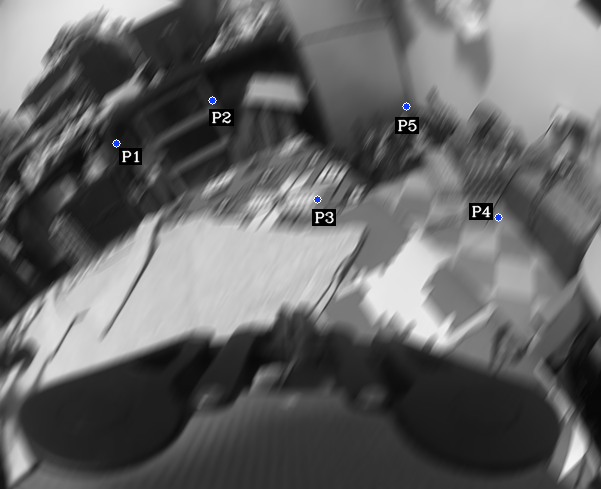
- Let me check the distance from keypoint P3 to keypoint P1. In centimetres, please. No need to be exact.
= 128
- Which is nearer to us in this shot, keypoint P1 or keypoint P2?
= keypoint P1
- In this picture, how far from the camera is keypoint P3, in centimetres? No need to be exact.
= 27
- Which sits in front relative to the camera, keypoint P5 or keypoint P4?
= keypoint P4
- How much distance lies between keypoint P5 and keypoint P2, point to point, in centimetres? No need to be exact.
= 110
